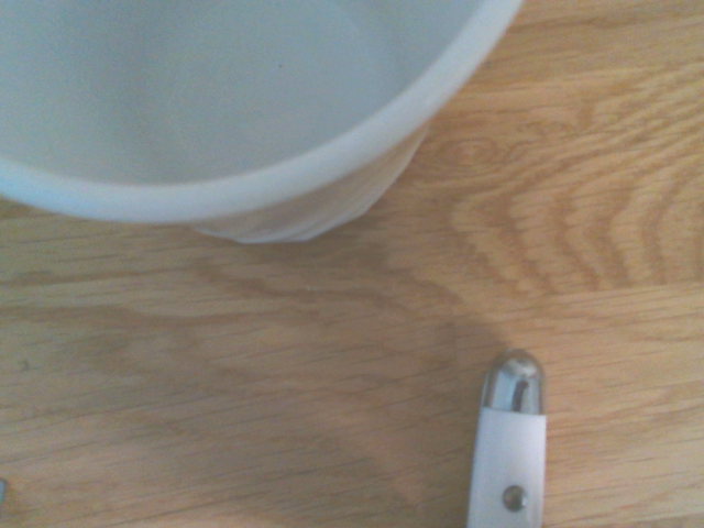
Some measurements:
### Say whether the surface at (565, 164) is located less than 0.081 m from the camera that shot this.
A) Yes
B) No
B

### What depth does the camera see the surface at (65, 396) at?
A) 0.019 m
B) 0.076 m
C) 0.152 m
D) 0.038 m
C

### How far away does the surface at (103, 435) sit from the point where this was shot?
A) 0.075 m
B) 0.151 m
B

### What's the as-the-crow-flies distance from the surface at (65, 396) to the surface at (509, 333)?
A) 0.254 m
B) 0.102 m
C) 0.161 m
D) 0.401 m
B

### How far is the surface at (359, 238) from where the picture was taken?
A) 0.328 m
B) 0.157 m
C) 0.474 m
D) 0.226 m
B

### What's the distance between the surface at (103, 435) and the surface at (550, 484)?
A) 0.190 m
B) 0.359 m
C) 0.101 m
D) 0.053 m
C

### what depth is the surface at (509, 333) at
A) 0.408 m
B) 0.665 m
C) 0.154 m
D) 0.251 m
C

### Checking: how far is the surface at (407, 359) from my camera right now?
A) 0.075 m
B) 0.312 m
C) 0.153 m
C

